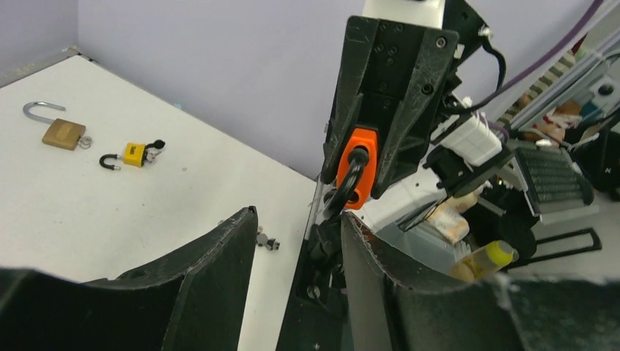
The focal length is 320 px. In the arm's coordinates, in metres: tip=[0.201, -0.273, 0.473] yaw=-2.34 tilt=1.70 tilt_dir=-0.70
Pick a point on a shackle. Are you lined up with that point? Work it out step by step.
Shackle: at (349, 179)
Spot straight below the gripper: below the picture
Gap right in the picture ≈ 0.014 m
Gap up in the picture ≈ 0.009 m
Picture right, in the arm's axes = (cos(yaw), sin(yaw)) = (cos(-2.34), sin(-2.34)) = (-0.696, -0.718)
Picture up, in the arm's axes = (-sin(yaw), cos(yaw)) = (0.718, -0.696)
Move = gap right × picture right + gap up × picture up = 0.014 × (-0.696, -0.718) + 0.009 × (0.718, -0.696) = (-0.003, -0.016) m
New position = tip + move = (0.201, -0.273) + (-0.003, -0.016) = (0.198, -0.289) m
Length of the move = √((-0.003)² + (-0.016)²) = 0.016 m
Lined up (within 0.02 m)? 0.016 < 0.02, so yes
